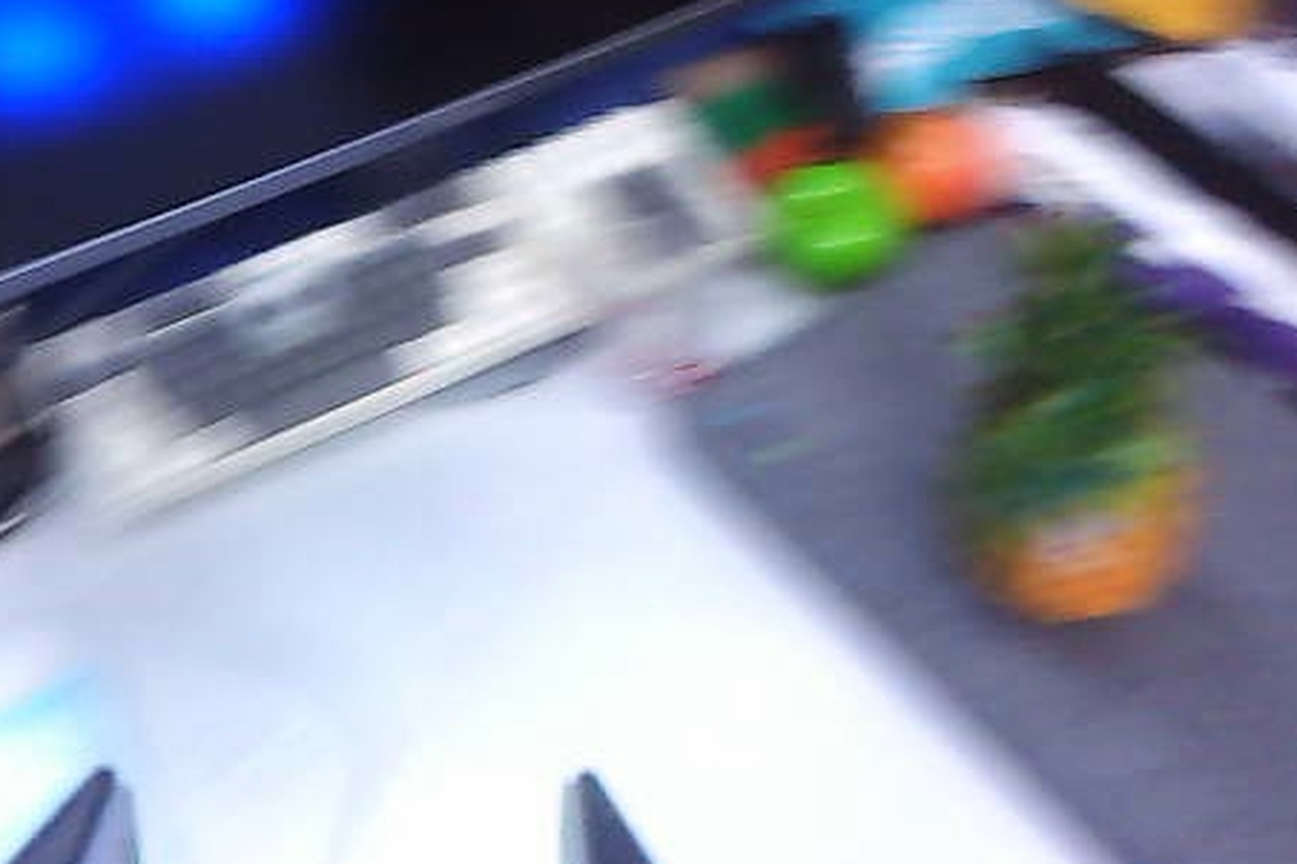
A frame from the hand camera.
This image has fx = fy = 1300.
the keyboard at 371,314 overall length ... 44.2 centimetres
